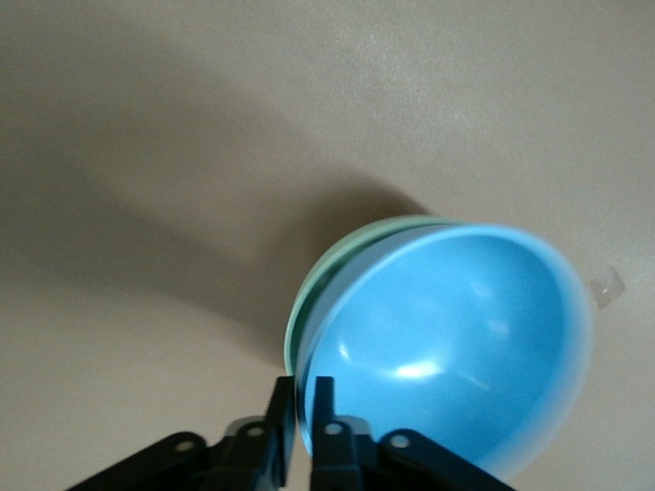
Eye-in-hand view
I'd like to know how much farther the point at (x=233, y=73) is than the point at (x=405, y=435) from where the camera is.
Close to 0.080 metres.
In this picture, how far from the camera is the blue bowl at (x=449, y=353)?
It's 0.205 metres away.
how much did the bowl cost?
can't tell from the photo
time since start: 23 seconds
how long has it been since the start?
23 seconds
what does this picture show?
a black gripper is at the rim of some nested bowls, a blue one inside a green one, on a plain beige surface.
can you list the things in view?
a blue bowl, a green bowl, black gripper fingers, a small clear piece that looks like tape, and a beige surface.
